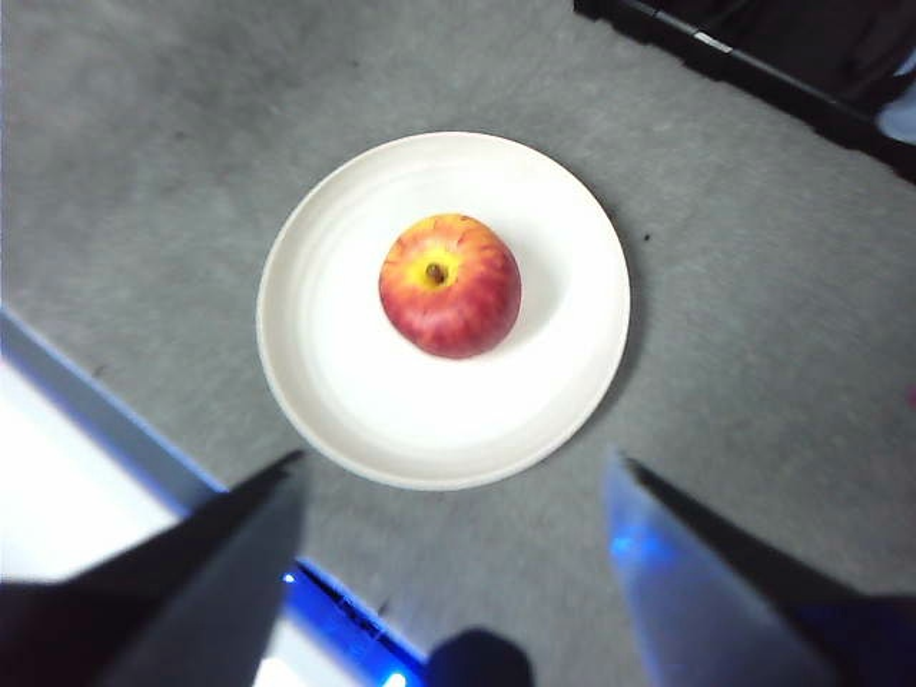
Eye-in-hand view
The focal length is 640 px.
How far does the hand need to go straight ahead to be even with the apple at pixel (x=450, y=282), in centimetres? 17.9 cm
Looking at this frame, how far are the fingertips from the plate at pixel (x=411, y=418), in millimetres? 218 mm
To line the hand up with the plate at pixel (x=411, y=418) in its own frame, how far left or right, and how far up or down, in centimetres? left 3.1 cm, down 9.3 cm
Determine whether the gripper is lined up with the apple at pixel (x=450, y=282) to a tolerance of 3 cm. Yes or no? yes
